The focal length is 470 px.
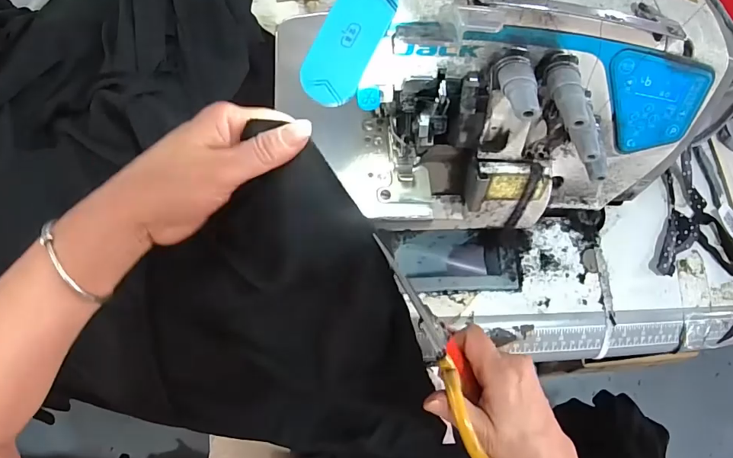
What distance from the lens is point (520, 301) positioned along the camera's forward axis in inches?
16.36

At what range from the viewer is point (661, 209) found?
0.457m

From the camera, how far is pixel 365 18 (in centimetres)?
22.7

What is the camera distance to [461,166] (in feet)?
1.212

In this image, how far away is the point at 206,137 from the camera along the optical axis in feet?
0.800

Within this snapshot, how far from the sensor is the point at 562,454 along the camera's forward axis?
0.297 metres

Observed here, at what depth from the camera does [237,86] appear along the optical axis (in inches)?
17.98

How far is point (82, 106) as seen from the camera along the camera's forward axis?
448 mm

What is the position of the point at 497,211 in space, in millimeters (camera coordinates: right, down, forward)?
(113, -17, 392)

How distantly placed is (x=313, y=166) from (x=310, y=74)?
5.3 cm

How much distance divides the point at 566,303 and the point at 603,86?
0.214 m

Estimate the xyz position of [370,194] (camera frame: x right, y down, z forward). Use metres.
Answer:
(0.003, -0.025, 0.339)

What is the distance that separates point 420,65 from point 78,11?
51.4 centimetres

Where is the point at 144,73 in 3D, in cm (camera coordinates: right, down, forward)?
(-21.9, -17.0, 42.7)

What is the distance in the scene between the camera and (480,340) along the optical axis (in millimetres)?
320
